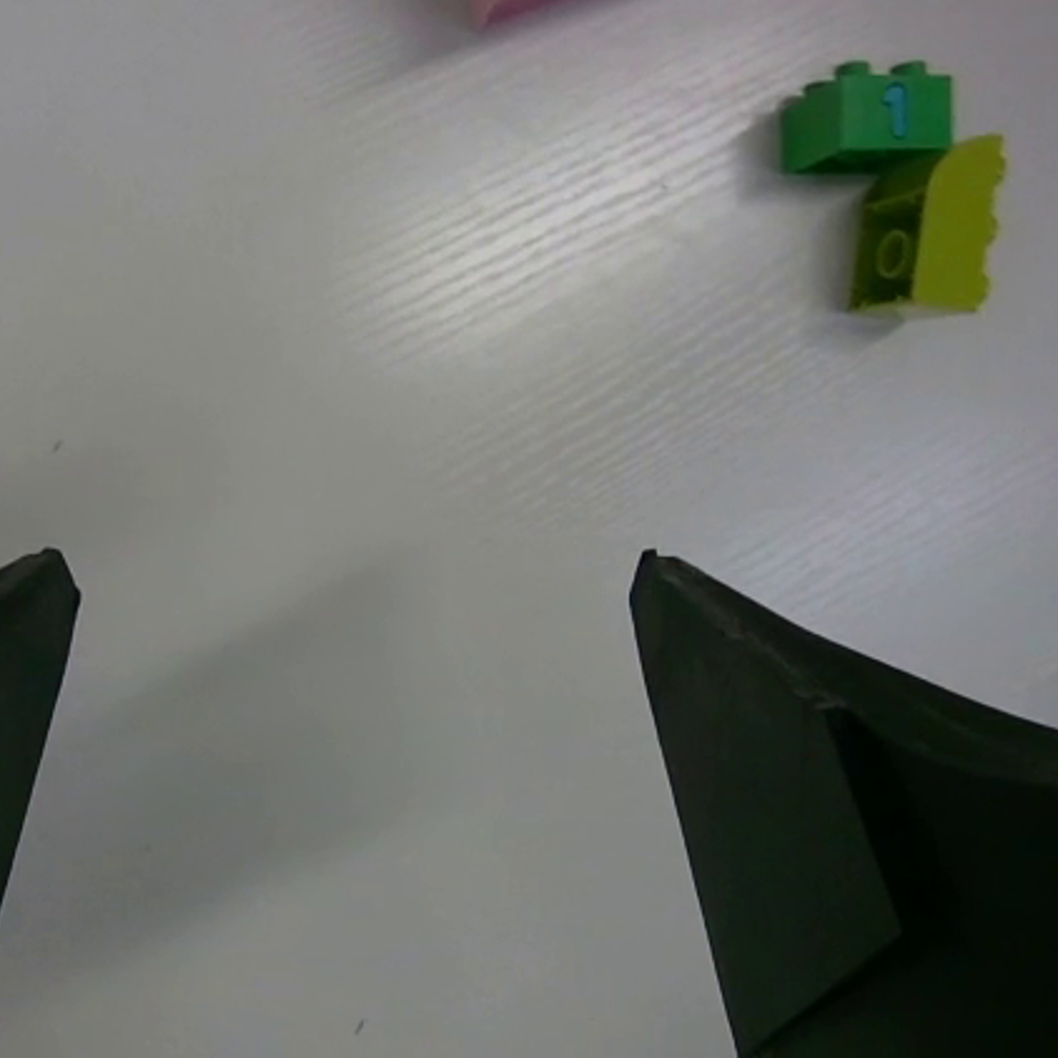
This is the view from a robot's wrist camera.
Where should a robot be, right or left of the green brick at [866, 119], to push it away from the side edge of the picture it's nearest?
right
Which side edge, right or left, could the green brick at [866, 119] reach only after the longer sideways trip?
left
